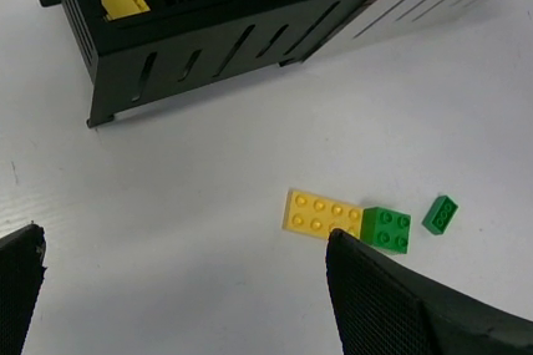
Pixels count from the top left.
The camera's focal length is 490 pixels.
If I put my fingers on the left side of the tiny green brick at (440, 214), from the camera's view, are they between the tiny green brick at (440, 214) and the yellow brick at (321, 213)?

Yes

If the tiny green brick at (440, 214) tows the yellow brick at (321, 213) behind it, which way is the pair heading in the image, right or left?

Right

